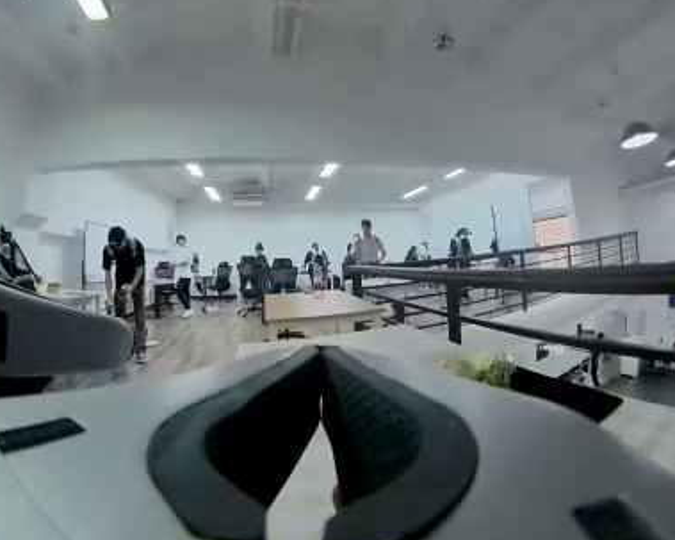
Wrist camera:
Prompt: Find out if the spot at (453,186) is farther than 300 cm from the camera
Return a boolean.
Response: true

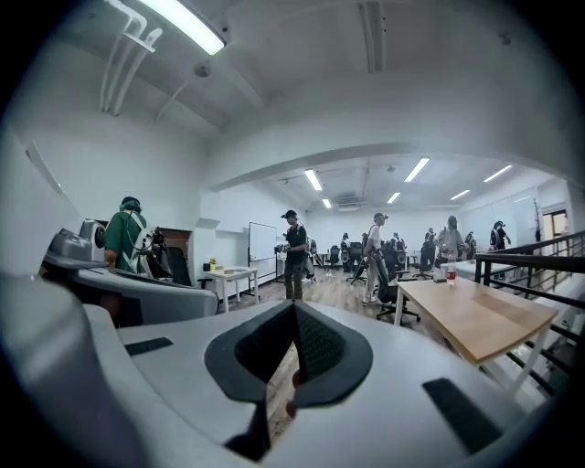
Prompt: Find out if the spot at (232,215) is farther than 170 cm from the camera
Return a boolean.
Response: true

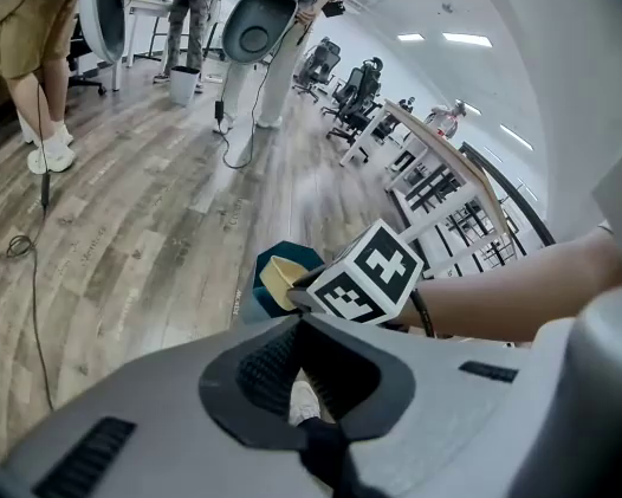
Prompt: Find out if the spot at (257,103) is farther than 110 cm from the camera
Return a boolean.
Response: true

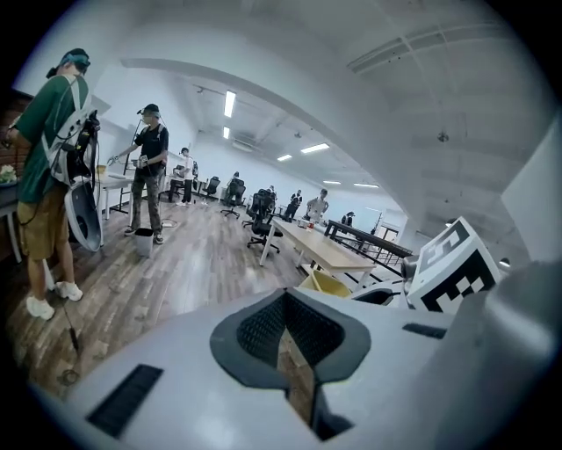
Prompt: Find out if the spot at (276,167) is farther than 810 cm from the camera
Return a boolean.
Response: false

